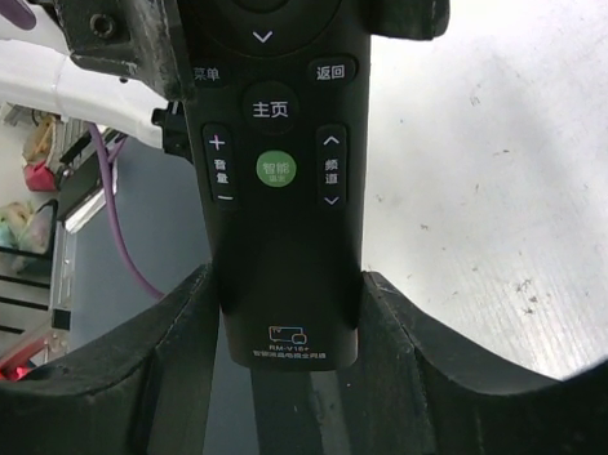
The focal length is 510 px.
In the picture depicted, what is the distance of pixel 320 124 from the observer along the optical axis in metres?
0.107

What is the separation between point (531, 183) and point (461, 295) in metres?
0.089

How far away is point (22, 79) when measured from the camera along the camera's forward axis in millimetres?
370

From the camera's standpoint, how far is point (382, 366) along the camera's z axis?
109 mm

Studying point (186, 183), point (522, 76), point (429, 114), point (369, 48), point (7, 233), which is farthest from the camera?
point (7, 233)

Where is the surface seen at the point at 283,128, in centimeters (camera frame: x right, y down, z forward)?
(-0.4, -2.1, 10.7)

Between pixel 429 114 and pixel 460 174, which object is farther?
pixel 429 114

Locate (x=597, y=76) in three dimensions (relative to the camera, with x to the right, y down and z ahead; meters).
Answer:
(0.192, -0.099, 0.330)

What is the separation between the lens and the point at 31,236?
2.327 m

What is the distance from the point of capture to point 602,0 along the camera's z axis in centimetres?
34.3

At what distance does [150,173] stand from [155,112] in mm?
344

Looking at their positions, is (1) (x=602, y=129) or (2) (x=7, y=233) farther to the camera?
(2) (x=7, y=233)

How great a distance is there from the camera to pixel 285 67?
0.100 m

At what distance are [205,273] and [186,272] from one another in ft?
1.516

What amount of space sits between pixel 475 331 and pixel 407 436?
0.272 metres

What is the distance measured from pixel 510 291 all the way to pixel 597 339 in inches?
2.24

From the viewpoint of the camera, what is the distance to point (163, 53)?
7.6 centimetres

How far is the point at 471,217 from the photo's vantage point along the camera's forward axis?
36.4cm

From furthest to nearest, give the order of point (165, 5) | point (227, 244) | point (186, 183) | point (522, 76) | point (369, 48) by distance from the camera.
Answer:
point (186, 183), point (522, 76), point (227, 244), point (369, 48), point (165, 5)

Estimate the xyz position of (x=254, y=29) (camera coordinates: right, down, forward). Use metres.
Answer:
(-0.009, -0.038, 0.096)

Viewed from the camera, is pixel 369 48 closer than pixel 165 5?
No

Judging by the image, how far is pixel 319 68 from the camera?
0.101m

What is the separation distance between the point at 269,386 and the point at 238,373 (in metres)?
0.044
